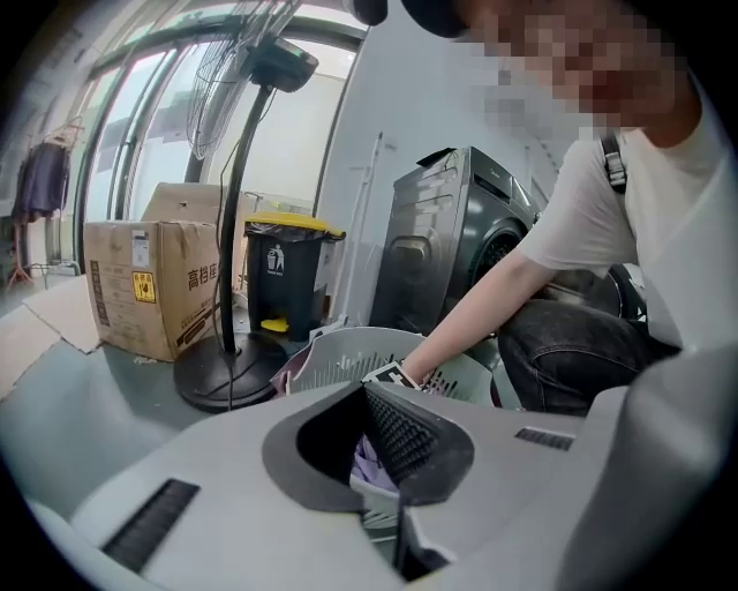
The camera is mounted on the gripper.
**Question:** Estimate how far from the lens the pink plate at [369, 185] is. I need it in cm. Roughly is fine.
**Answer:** No pink plate in this image.

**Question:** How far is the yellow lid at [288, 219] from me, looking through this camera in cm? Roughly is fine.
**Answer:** 57

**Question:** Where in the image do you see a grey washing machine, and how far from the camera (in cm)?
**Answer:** [454, 244], 44 cm

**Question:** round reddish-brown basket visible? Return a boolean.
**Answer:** False

